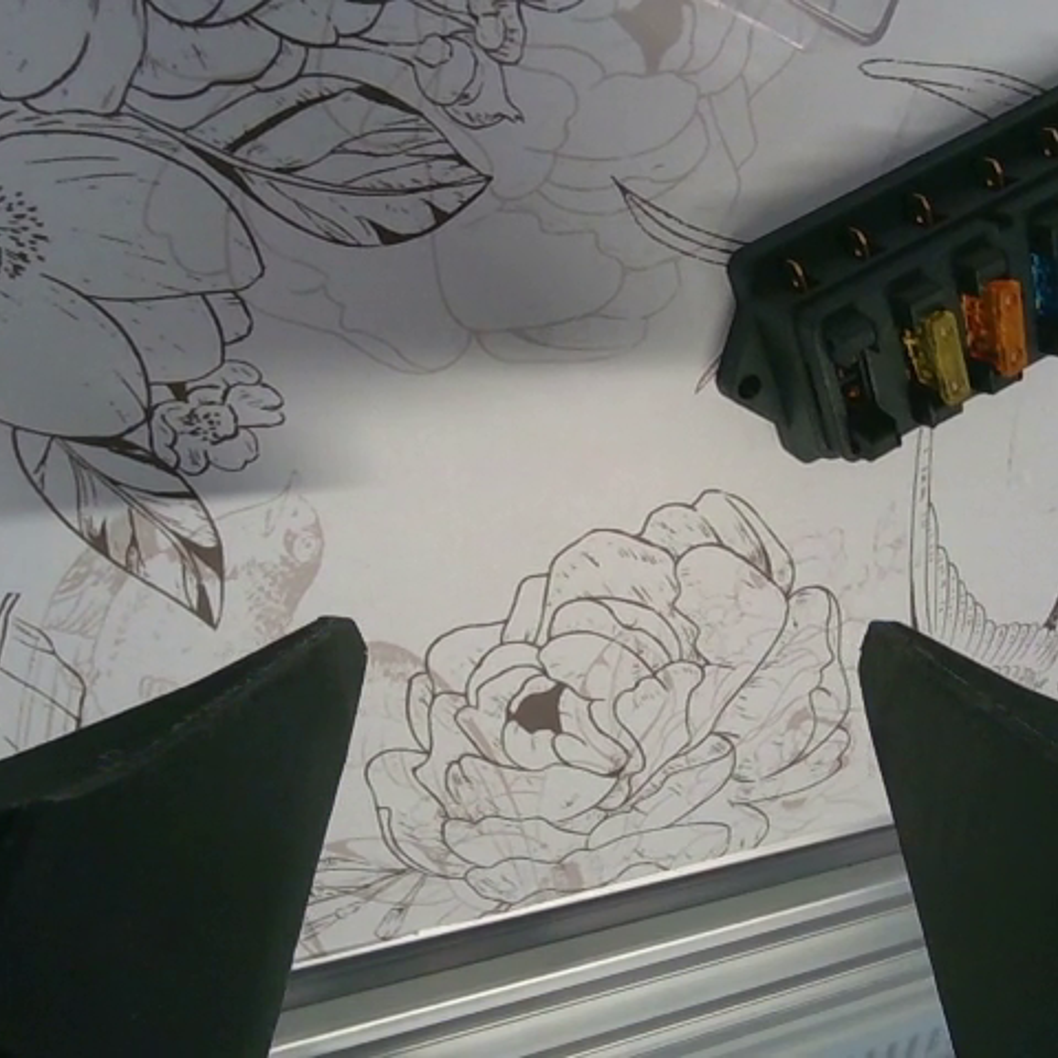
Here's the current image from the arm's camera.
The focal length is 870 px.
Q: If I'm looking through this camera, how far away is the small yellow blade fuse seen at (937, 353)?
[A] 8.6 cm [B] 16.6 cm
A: B
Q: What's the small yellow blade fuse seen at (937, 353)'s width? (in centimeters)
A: 1.1 cm.
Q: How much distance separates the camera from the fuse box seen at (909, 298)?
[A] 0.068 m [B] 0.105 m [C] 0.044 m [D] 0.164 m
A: D
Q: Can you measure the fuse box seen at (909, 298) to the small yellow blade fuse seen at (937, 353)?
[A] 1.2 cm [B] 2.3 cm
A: A
